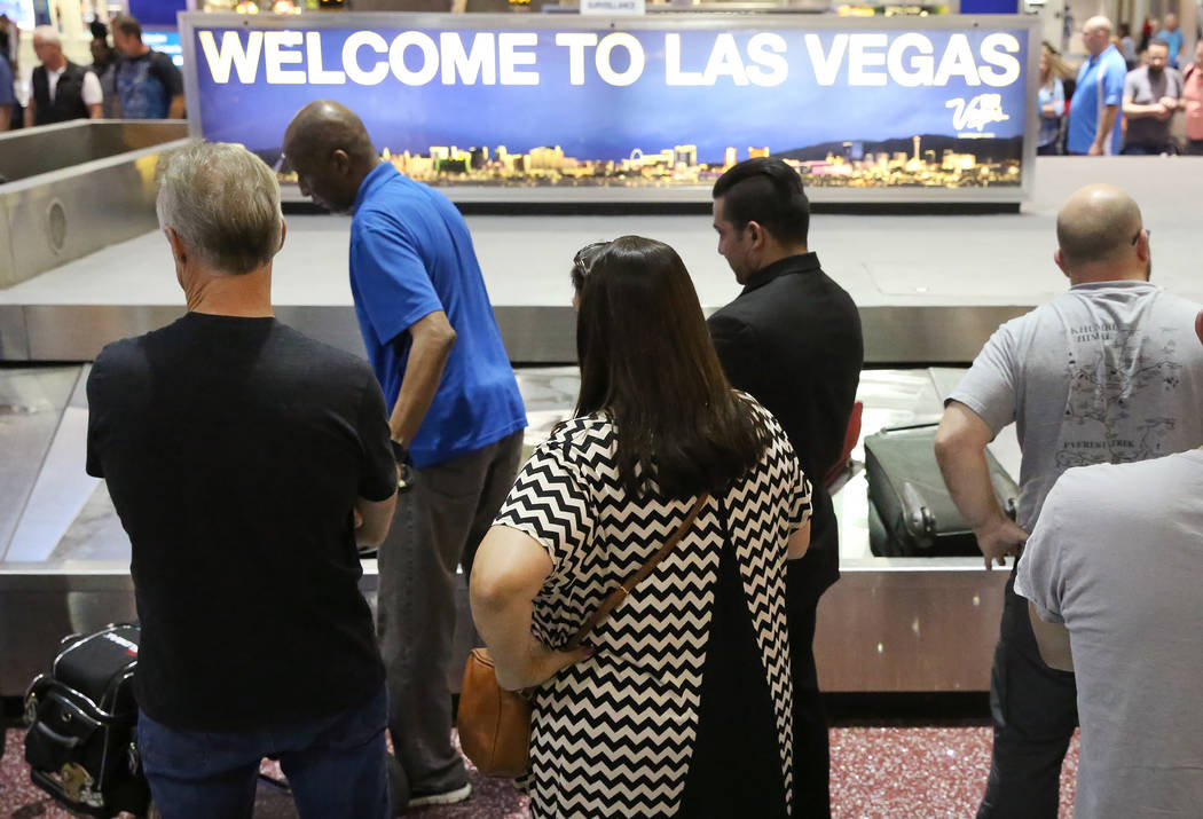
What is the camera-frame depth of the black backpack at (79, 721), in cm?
244.5
